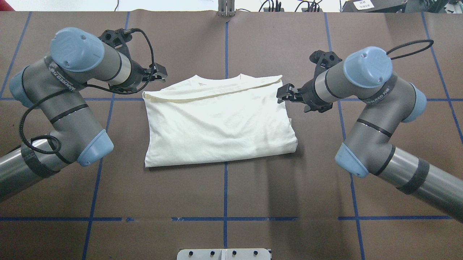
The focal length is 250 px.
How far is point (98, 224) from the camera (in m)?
0.745
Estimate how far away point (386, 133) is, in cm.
51.9
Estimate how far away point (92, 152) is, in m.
0.500
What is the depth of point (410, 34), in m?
1.010
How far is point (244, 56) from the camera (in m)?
0.970
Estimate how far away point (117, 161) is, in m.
0.816
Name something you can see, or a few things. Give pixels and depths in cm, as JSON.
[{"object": "black box on desk", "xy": [349, 6], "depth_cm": 111.8}, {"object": "aluminium frame post", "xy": [226, 8], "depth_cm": 99.1}]
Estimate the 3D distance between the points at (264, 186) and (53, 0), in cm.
129.9
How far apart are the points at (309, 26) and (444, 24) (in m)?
0.551
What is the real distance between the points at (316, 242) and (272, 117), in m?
0.402
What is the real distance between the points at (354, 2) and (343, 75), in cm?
81.8
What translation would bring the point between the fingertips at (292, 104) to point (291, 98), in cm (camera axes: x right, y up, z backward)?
-2.1, 1.2, 7.3
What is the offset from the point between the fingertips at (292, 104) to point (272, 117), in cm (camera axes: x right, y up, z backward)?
-4.9, -3.5, -7.3
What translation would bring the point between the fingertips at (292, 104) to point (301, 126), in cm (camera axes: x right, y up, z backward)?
5.0, -6.7, -8.6
